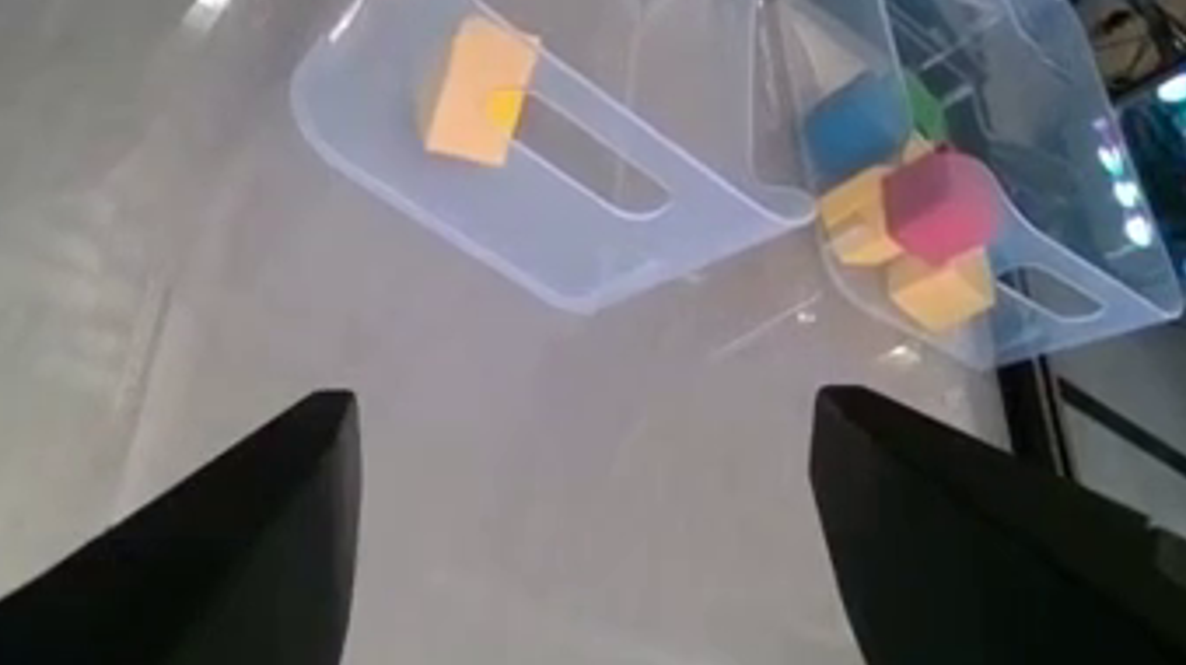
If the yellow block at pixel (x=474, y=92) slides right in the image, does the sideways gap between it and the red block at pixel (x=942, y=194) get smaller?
yes
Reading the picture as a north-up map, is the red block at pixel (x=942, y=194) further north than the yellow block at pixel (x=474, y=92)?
no
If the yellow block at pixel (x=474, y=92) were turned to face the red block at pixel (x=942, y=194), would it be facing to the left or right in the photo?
right
